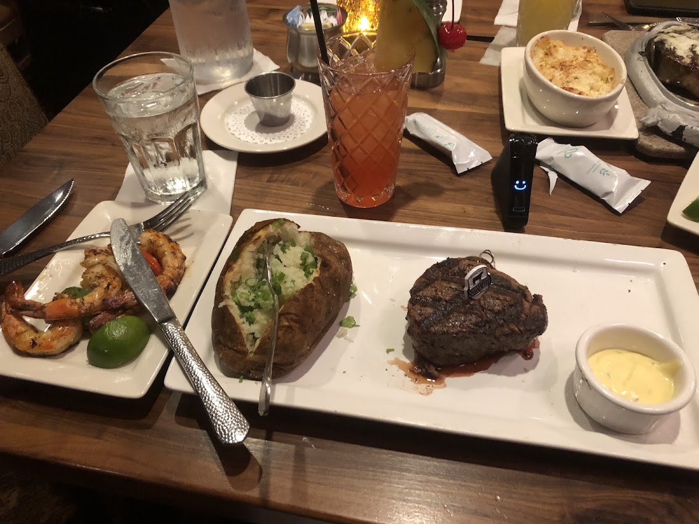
- is the orange juice glass at (363, 118) over 4.9 centimetres wide
A. No
B. Yes
- B
- The baked potato at (295, 289): how wide?
A. 14 centimetres
B. 9 centimetres
C. 22 centimetres
- B
- How wide do my fingers need to spread to hold the grilled steak at (468, 317)?
A. 5 centimetres
B. 7 centimetres
C. 10 centimetres
- C
- I'd like the real length of the orange juice glass at (363, 118), please.
A. 16 centimetres
B. 8 centimetres
- A
- Identify whichever of the white saucer at (544, 126) and the orange juice glass at (363, 118) lies farther from the camera.
A. the white saucer
B. the orange juice glass
- A
